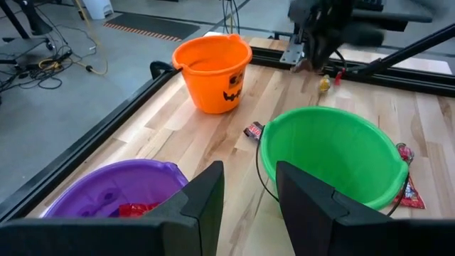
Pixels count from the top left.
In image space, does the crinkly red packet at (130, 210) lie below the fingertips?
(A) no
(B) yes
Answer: B
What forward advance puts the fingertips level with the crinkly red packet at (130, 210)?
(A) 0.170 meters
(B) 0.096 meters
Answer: A
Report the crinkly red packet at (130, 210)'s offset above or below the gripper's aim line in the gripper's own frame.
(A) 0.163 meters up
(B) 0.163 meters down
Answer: B
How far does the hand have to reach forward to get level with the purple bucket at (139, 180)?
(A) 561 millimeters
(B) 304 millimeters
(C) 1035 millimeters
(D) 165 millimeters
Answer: D
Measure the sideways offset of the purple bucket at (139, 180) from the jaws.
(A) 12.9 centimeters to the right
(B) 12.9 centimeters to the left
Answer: B
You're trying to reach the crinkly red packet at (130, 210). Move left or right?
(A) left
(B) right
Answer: A
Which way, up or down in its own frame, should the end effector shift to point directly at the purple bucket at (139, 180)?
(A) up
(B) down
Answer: B
